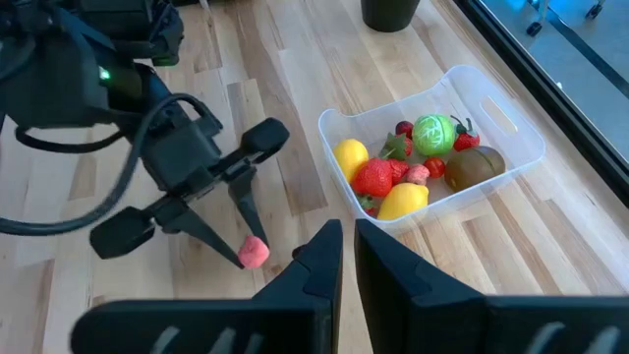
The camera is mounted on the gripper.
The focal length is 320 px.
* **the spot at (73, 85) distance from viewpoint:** 18 centimeters
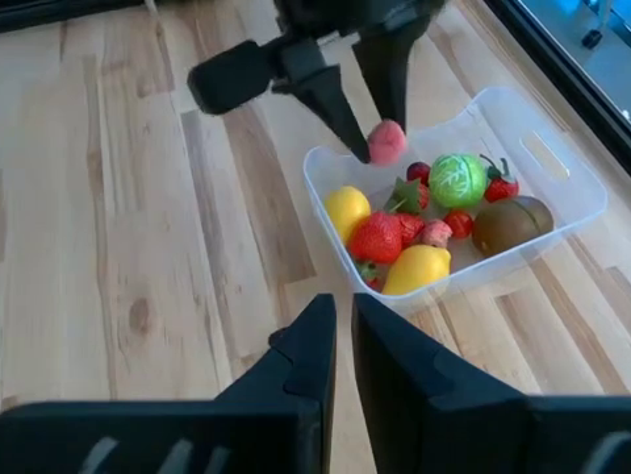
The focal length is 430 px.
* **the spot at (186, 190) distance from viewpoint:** 42 centimeters
